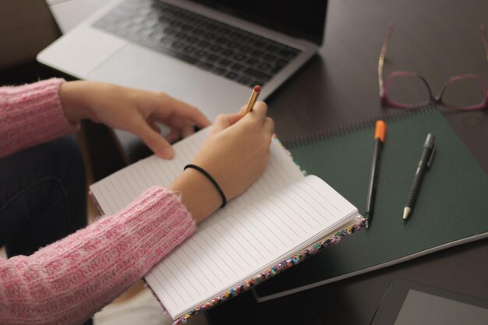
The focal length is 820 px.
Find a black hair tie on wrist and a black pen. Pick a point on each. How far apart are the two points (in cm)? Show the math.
Black hair tie on wrist: at (210, 179), depth ~ 71.8 cm
Black pen: at (375, 169), depth ~ 74.5 cm
Difference across the image ~ 14.9 cm
Depth difference = 74.5 - 71.8 = 2.7 cm
Distance = sqrt(difference across the image**2 + depth difference**2) = sqrt(14.9**2 + 2.7**2) = 15.1 cm
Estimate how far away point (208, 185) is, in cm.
71.6
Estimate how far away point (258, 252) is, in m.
0.660
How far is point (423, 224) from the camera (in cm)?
70.1
